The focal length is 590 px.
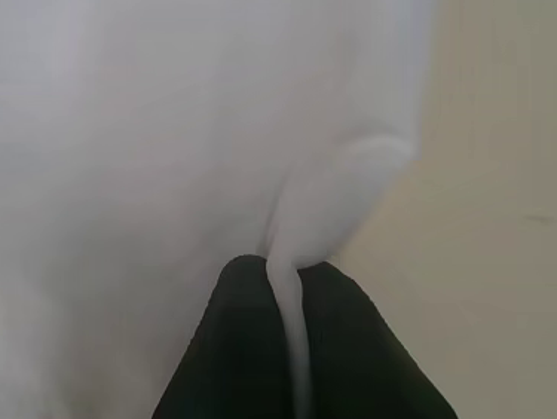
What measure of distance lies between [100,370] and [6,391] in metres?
0.013

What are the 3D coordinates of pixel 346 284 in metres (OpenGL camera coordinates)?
(0.009, -0.010, -0.079)

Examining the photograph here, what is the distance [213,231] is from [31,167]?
2.9 centimetres

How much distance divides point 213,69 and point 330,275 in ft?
0.128

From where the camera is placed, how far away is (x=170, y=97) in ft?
0.304

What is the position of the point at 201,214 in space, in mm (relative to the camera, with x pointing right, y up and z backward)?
(-12, -1, -91)

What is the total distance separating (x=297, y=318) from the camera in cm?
7.3

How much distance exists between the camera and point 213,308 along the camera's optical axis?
0.237 ft

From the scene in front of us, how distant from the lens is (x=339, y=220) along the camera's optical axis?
0.091 metres

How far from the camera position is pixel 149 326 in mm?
86

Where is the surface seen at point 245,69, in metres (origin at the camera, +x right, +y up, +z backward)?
(-0.005, 0.022, -0.094)

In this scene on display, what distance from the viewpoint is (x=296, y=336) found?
0.071m

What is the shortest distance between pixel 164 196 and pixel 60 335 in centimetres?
2.6

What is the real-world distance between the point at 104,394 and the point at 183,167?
3.6 centimetres

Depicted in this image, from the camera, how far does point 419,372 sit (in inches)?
2.62

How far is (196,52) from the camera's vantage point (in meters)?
0.094

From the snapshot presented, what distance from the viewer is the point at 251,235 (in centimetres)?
9.1

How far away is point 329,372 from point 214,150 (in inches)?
1.65
